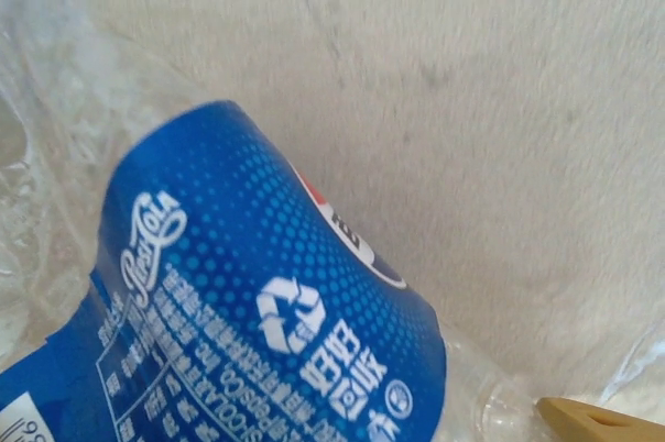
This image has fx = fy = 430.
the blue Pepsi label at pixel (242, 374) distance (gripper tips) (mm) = 49
